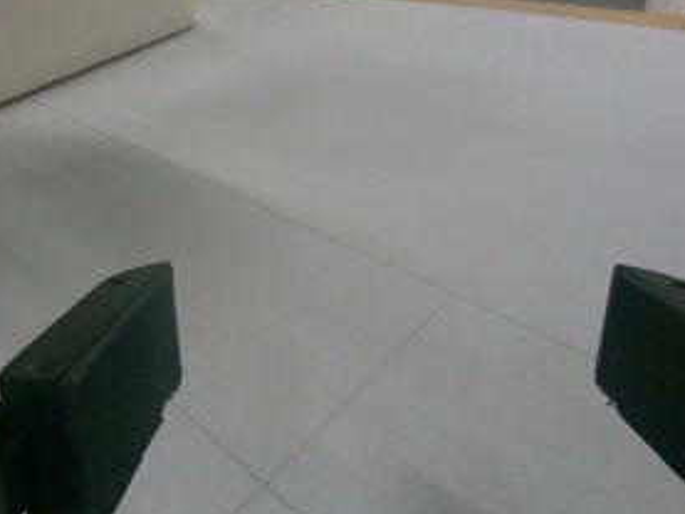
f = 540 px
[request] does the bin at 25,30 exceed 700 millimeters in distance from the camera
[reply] No
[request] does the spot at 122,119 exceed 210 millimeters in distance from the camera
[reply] Yes
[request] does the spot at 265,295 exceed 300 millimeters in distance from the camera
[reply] No
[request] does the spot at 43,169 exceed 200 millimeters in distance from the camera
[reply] Yes
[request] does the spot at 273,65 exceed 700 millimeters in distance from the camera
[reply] No
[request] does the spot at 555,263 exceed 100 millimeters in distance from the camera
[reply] Yes
